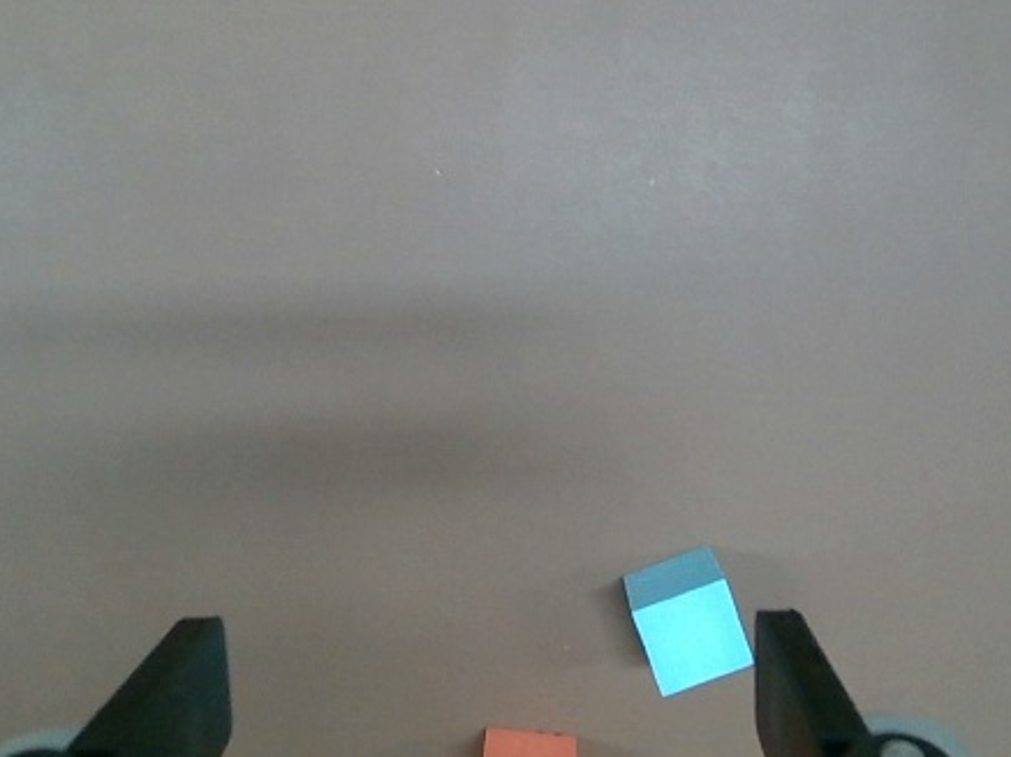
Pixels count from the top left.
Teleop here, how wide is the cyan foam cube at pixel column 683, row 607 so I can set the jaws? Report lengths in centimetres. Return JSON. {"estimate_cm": 5.9}
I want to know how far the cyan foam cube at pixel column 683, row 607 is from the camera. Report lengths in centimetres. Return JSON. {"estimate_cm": 54.4}
